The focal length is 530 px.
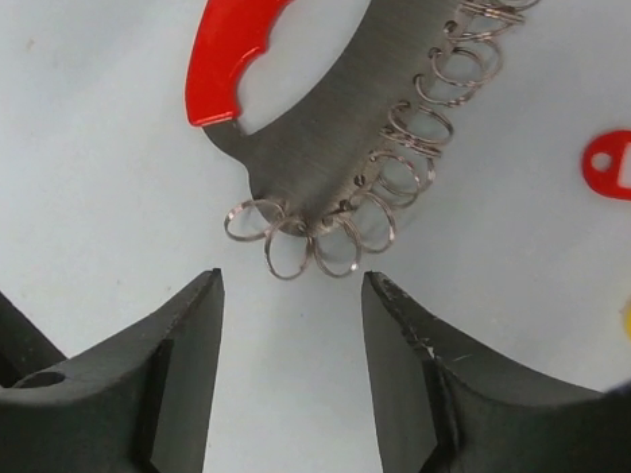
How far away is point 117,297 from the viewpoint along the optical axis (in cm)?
21.7

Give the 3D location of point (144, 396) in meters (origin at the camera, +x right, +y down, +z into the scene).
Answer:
(-0.025, 0.023, 0.076)

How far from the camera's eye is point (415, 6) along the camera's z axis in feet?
0.59

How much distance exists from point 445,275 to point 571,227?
44 millimetres

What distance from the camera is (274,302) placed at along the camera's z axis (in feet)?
0.67

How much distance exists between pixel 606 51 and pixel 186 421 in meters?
0.17

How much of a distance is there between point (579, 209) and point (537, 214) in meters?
0.01

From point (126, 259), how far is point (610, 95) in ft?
0.61

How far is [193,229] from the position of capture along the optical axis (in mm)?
207

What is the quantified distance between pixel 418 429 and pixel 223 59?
0.502 ft

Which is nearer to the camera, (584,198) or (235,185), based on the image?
(584,198)

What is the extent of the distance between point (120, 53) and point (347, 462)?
0.18 m

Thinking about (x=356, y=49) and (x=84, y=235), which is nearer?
(x=356, y=49)

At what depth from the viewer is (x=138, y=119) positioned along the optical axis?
20.6cm

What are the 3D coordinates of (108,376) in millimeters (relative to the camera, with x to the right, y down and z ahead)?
(-31, 21, 78)

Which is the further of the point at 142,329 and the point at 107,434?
the point at 142,329

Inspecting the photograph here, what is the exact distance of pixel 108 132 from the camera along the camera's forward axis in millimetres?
210

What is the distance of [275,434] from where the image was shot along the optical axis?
0.686 feet

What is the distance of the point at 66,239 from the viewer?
21.9 cm

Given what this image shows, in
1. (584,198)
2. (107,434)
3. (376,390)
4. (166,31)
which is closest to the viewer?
(107,434)

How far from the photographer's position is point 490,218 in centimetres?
18.4

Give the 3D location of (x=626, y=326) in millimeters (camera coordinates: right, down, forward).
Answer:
(103, 30, 178)

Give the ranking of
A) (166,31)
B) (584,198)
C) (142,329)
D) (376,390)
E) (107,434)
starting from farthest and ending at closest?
(166,31)
(584,198)
(376,390)
(142,329)
(107,434)
